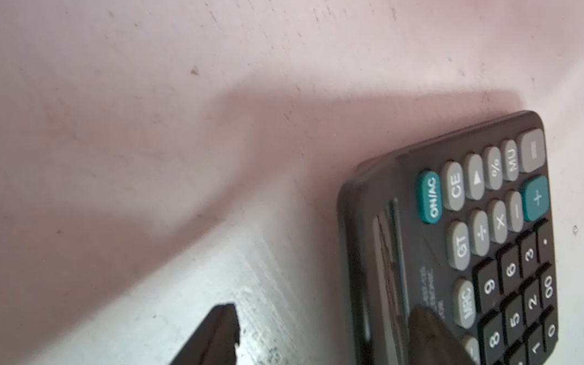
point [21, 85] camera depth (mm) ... 97
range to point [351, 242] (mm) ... 121
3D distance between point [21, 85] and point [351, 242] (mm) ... 100
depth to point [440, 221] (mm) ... 140
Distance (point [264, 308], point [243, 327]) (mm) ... 9
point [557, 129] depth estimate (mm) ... 195
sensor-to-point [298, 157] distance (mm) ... 132
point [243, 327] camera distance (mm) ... 135
